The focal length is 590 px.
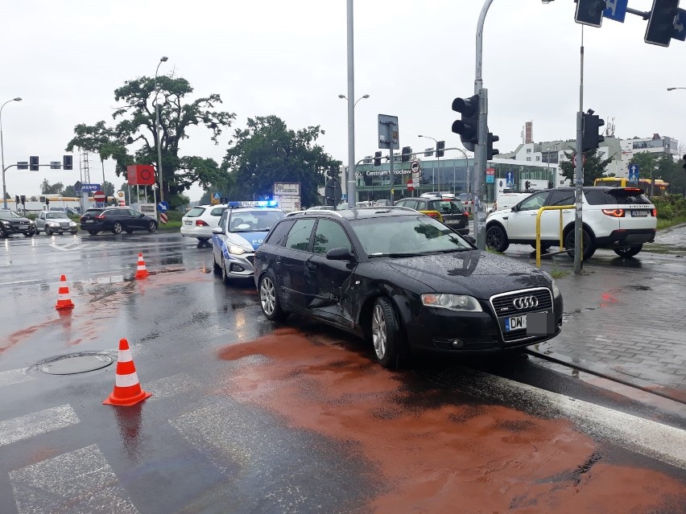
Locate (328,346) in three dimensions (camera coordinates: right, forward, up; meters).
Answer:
(-0.17, 6.95, -1.05)

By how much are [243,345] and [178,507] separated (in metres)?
3.78

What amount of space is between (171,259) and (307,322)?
11173mm

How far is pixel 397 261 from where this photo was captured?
20.4 ft

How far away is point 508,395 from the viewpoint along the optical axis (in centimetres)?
505

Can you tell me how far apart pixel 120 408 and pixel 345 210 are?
3.68 m

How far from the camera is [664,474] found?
3.57 metres

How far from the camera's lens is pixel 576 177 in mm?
11188

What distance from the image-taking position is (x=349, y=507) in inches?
129

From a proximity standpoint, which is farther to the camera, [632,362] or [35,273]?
[35,273]

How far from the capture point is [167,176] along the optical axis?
52.5 metres

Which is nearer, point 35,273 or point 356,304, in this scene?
point 356,304

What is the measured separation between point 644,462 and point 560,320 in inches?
90.0

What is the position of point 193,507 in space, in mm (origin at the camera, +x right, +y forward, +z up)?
(-852, 3355, -1428)

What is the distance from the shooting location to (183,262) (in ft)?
56.6

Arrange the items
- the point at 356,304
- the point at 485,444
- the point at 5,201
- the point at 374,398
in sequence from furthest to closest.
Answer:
the point at 5,201 > the point at 356,304 > the point at 374,398 > the point at 485,444

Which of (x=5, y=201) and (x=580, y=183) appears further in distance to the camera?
(x=5, y=201)

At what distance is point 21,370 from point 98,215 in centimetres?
3173

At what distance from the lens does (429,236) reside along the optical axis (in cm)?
707

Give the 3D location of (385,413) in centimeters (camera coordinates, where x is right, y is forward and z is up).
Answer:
(34, 471, -125)

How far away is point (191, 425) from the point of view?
15.0ft

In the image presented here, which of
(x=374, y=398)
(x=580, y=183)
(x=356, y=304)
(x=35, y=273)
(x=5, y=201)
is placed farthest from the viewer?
(x=5, y=201)

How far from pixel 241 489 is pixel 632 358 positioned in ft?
14.1
